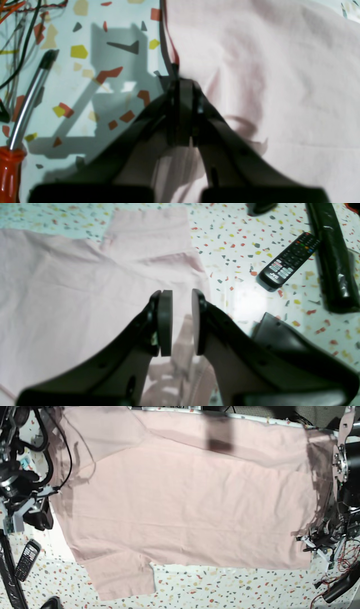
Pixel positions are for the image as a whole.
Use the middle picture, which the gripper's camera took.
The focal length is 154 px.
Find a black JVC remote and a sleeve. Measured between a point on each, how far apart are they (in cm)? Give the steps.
Black JVC remote: pixel (287, 262), depth ≈ 29.8 cm
Sleeve: pixel (148, 231), depth ≈ 34.3 cm
Offset across the image ≈ 28.9 cm
Depth offset = 34.3 - 29.8 = 4.5 cm
Total distance = sqrt(offset across the image^2 + depth offset^2) = sqrt(28.9^2 + 4.5^2) = 29.2 cm
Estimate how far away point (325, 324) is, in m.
0.274
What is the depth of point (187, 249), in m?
0.325
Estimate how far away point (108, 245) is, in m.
0.323
